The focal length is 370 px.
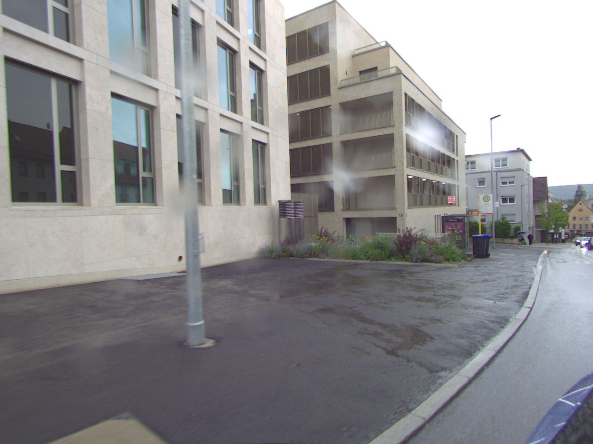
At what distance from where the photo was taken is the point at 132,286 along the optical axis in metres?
10.6

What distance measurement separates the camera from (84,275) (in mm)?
9231

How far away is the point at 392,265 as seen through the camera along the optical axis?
14.1 metres

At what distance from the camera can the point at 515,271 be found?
492 inches

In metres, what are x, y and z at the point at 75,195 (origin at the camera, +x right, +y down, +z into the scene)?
(-5.84, -0.68, 9.37)

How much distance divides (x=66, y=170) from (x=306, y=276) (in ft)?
23.5

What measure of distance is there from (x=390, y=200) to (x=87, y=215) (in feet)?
79.5

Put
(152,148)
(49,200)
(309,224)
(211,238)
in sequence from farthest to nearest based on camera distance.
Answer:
(309,224) → (211,238) → (152,148) → (49,200)

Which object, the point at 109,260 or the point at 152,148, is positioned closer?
the point at 109,260

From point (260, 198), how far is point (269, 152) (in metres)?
2.53

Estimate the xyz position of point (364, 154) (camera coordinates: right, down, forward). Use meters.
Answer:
(5.60, -5.36, 30.69)

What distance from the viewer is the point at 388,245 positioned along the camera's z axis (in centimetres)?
1582

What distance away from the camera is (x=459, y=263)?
575 inches

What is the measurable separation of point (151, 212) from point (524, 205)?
58406 mm

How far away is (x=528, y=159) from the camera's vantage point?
64060mm

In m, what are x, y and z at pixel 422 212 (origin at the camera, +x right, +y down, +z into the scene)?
(10.05, -0.73, 30.07)

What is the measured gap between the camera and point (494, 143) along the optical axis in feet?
99.4

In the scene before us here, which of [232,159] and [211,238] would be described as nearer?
[211,238]

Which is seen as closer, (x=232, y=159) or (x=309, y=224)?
(x=232, y=159)

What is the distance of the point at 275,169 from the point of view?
2008 centimetres

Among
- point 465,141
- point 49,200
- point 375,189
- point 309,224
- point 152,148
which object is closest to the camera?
point 49,200

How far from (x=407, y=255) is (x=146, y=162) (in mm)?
10750

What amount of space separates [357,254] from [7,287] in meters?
12.4
